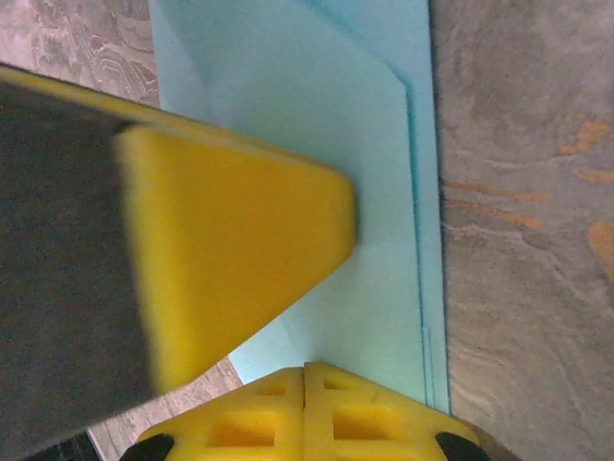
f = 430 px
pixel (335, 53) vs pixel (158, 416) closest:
pixel (335, 53)
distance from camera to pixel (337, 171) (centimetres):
7.2
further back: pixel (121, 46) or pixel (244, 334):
pixel (121, 46)
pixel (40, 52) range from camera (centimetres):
24.8
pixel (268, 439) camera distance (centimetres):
7.3
